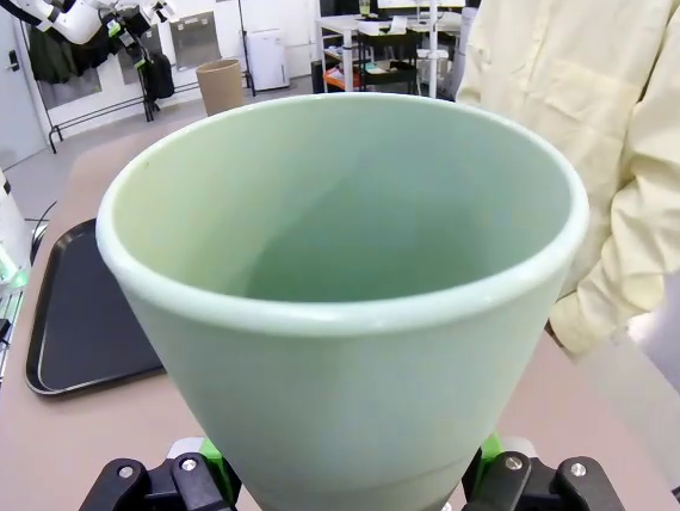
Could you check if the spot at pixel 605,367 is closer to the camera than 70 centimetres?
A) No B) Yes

A

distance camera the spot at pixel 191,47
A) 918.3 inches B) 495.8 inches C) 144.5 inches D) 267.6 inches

C

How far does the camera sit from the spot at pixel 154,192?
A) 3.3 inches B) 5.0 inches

A

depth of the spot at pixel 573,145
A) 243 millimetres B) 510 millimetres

B

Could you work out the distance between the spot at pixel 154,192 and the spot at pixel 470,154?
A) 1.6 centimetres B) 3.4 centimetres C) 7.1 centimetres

C

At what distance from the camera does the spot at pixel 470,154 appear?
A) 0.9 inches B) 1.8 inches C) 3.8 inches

C

